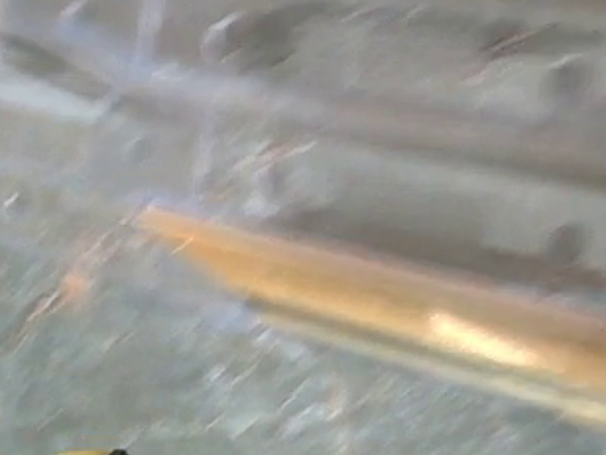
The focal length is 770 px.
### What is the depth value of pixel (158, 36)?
~0.206 m

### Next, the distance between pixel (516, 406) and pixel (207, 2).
~0.124 m

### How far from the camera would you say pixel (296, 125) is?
~0.185 m

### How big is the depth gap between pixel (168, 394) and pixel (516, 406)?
~0.048 m

